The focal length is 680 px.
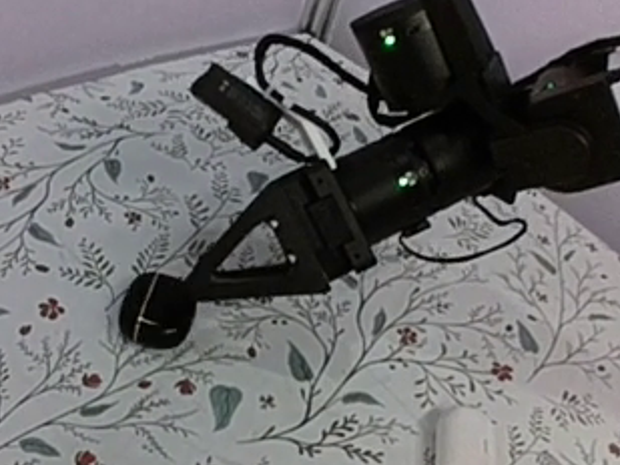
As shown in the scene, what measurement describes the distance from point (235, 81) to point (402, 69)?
95 millimetres

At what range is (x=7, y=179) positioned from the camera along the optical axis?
0.484 metres

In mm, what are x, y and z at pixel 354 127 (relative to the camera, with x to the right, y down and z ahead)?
(44, -105, 678)

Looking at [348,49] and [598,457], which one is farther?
[348,49]

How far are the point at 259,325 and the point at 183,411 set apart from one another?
0.289 ft

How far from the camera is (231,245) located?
37.1cm

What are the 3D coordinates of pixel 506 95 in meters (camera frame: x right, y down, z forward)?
(0.110, -0.078, 0.371)

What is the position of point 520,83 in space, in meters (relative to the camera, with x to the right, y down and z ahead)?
(0.123, -0.089, 0.385)

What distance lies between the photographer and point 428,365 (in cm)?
46.0

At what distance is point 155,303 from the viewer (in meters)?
0.406

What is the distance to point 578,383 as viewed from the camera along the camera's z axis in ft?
1.607

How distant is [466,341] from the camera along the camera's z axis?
48.8 cm

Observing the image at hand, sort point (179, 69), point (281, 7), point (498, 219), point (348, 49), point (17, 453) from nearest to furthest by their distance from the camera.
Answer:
point (17, 453)
point (498, 219)
point (179, 69)
point (281, 7)
point (348, 49)

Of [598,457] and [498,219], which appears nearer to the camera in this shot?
[598,457]

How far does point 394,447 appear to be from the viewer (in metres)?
0.399

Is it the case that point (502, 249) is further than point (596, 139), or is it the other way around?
point (502, 249)

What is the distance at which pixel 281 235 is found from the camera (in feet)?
1.200

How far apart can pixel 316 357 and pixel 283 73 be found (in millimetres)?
387

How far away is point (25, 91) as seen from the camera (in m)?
0.581

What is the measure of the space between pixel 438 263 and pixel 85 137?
310mm

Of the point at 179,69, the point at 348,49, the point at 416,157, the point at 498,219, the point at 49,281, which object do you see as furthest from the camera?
the point at 348,49

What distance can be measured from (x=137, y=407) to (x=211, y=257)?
0.096 meters

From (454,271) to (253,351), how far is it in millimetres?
200
